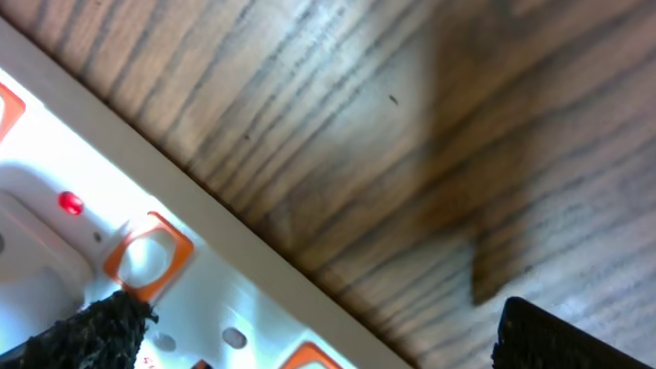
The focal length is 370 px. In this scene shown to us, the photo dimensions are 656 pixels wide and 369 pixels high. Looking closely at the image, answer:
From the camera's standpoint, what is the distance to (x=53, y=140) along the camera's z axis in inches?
3.51

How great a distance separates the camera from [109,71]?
0.102 metres

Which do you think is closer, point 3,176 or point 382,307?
point 3,176

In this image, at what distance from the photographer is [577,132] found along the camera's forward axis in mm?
85

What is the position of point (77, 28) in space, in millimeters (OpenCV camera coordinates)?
(-70, -43, 99)

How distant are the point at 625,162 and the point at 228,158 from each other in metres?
0.100

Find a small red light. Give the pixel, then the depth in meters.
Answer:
(72,203), 0.090 meters

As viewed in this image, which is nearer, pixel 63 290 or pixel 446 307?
pixel 63 290

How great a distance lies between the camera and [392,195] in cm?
10.0

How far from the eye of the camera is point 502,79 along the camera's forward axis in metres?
0.084

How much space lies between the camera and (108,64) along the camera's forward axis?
0.332 feet

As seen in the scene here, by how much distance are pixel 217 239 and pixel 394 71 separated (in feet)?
0.206

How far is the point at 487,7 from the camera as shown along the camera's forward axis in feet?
0.261

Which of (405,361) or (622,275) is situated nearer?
(622,275)

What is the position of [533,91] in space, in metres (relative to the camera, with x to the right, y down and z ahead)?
(0.048, -0.021, 0.084)

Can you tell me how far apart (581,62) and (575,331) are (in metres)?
0.057

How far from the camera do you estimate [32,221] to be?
8.6 centimetres

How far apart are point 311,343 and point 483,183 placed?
6.2 centimetres
